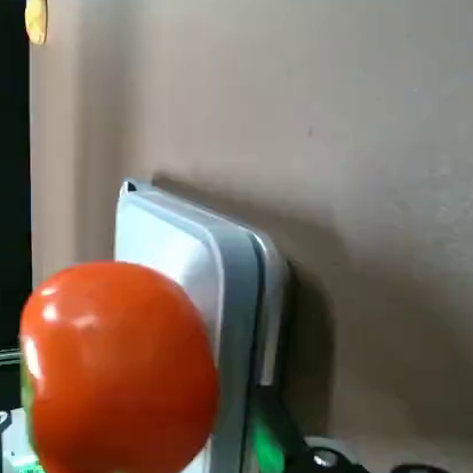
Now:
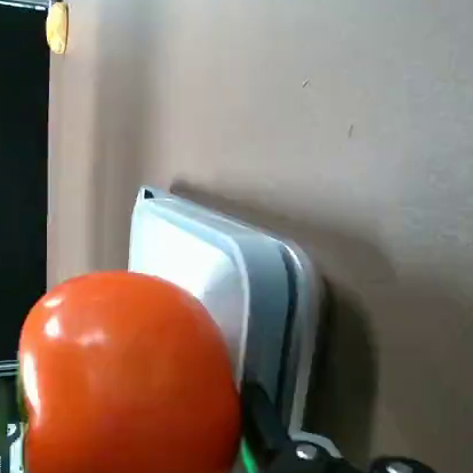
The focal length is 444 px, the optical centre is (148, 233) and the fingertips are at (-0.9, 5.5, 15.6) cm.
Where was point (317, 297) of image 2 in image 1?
[282, 280]
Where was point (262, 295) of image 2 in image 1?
[235, 280]
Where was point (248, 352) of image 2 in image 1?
[223, 331]
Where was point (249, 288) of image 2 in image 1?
[224, 274]
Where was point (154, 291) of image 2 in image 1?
[139, 279]
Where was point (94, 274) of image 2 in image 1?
[84, 264]
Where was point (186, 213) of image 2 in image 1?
[166, 205]
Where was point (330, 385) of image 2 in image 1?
[296, 358]
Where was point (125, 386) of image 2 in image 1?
[116, 363]
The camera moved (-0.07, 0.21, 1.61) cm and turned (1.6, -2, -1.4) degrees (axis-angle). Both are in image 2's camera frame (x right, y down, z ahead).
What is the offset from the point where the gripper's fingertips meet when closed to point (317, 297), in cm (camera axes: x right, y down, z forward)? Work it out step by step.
Same point in image 1: (282, 280)
Lens distortion: small
With the camera's turn undone = (282, 280) rotated by (-1.6, 2, 1.4) degrees = (298, 297)
Shift in x = 298 - 317 = -19 px
Pixels from centre = 298 - 148 = 150 px
Depth = (focal length * move right - pixels from centre * move ahead) / shift = (444 * (-0.07) - 150 * 1.61) / (-19) = (-31.08 - 241.5) / (-19) = -272.58 / (-19) = 14.3 cm
Right of the camera = (x - centre x) * depth / focal length = (317 - 148) * 14.3 / 444 = 5.4 cm
Down from the camera = (y - centre y) * depth / focal length = (297 - 233) * 14.3 / 444 = 2.1 cm
Offset = (right, down, depth) - fingertips = (5.4, 2.1, 14.3) - (-0.9, 5.5, 15.6) = (6.3, -3.4, -1.3) cm
Between the fingers? no
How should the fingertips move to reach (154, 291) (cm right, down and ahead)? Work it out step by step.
Same point in image 1: (139, 279)
Lens distortion: small
With the camera's turn undone = (139, 279) rotated by (-1.6, 2, 1.4) degrees = (153, 292)
Shift in x = 153 - 154 = -1 px, too small to triangulate
Depth: about 13.6 cm
Right of the camera = (x - centre x) * depth / focal length = (154 - 148) * 13.6 / 444 = 0.2 cm
Down from the camera = (y - centre y) * depth / focal length = (291 - 233) * 13.6 / 444 = 1.8 cm
Offset = (right, down, depth) - fingertips = (0.2, 1.8, 13.6) - (-0.9, 5.5, 15.6) = (1.1, -3.7, -2.0) cm
Between the fingers? no
